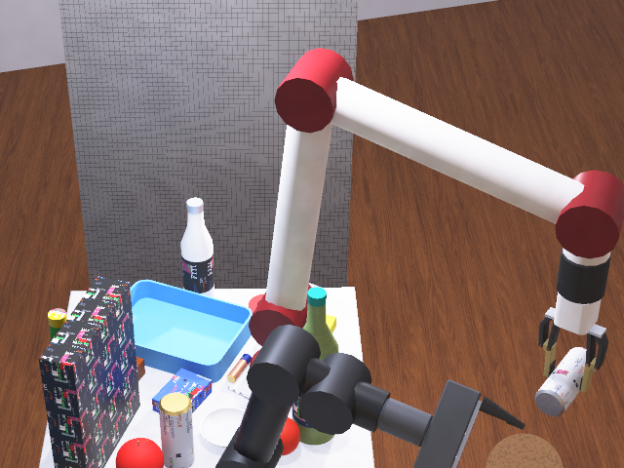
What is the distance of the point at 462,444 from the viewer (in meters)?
1.73

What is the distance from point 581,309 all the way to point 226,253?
105.6 centimetres

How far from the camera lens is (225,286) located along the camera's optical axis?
2.87 meters

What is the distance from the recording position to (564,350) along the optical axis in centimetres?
374.3

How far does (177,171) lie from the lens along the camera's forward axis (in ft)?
8.81

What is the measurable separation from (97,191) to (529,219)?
1.98 metres

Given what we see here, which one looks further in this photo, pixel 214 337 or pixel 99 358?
pixel 214 337

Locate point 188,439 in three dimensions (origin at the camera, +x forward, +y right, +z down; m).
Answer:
(2.075, -0.201, 0.335)

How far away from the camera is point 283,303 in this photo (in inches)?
84.61

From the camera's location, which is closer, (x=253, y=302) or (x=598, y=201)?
(x=598, y=201)

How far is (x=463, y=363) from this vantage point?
145.32 inches

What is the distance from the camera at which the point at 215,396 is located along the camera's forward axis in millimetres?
2256

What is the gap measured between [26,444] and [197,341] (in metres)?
1.22

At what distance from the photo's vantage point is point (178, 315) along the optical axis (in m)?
2.43

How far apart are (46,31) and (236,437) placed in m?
3.46

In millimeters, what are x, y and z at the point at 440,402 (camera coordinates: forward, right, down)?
(1741, 176, 230)

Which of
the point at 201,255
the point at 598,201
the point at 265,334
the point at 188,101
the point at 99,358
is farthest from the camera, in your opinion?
the point at 188,101
